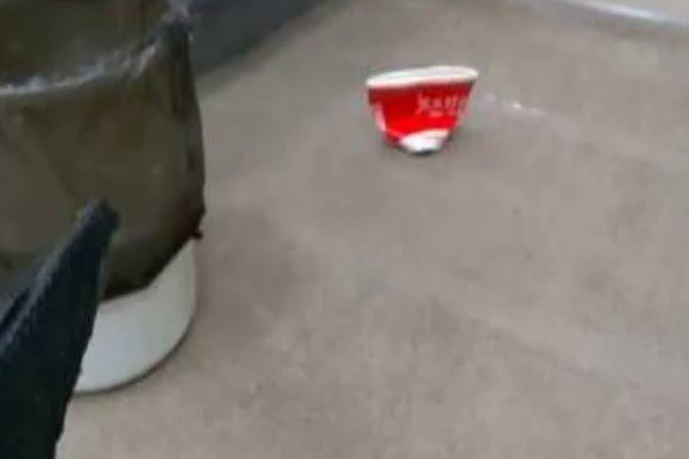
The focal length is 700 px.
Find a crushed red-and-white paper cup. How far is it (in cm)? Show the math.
Location: (420, 106)
Edge pixels: (375, 116), (466, 105)
Apparent size = sqrt((466 - 375)^2 + (116 - 105)^2) = 92 px
True size: about 13.6 cm
Distance from the camera = focal length * true size / apparent size = 700 * 13.6 / 92 = 103.5 cm
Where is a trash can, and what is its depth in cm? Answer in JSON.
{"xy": [51, 85], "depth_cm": 53.5}
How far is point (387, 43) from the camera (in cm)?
134.3
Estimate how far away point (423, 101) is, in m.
1.011
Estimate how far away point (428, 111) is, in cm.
101.9
